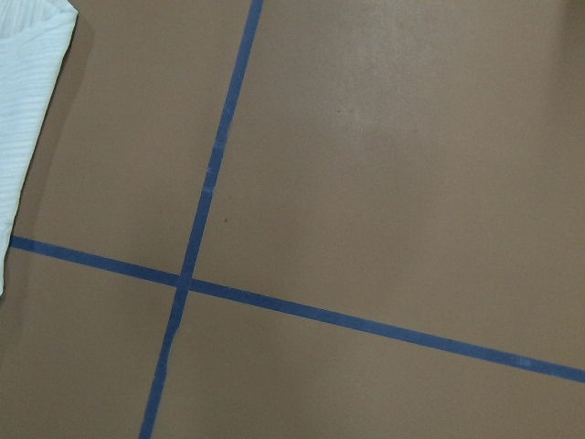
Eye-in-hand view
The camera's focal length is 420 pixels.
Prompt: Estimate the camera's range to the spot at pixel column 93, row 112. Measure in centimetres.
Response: 35.7 cm

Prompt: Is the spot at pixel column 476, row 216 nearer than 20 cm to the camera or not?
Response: No

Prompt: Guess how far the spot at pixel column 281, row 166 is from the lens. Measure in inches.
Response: 13.8 in

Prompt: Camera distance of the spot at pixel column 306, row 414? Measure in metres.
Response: 0.337 m

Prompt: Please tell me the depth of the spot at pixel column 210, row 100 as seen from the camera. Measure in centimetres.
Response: 35.6 cm

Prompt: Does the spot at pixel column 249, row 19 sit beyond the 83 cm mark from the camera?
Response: No

